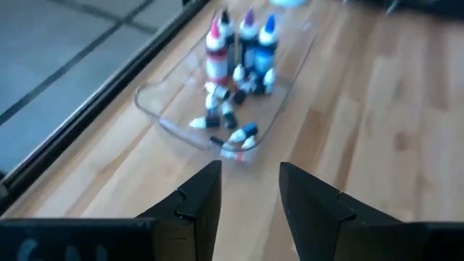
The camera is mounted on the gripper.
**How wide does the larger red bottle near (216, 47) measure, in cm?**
Roughly 3.4 cm.

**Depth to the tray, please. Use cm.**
Roughly 42.1 cm.

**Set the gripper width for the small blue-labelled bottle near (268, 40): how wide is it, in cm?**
Roughly 3.2 cm.

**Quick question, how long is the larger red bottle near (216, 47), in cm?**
Roughly 10.5 cm.

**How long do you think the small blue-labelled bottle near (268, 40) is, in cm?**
Roughly 10.0 cm.

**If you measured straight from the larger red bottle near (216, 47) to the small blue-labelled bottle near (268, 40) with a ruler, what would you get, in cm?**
Roughly 8.3 cm.

